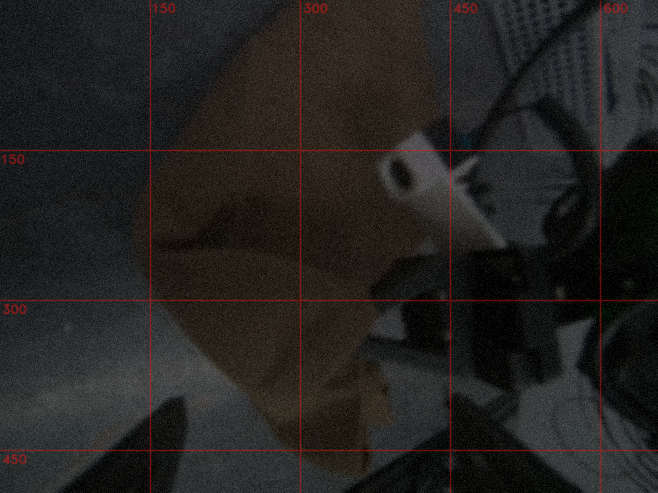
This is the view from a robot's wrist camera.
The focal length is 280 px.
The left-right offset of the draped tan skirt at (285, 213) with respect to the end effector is two centimetres to the left.
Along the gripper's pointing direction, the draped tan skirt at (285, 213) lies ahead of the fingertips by twelve centimetres.
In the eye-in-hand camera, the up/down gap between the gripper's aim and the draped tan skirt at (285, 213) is two centimetres up.
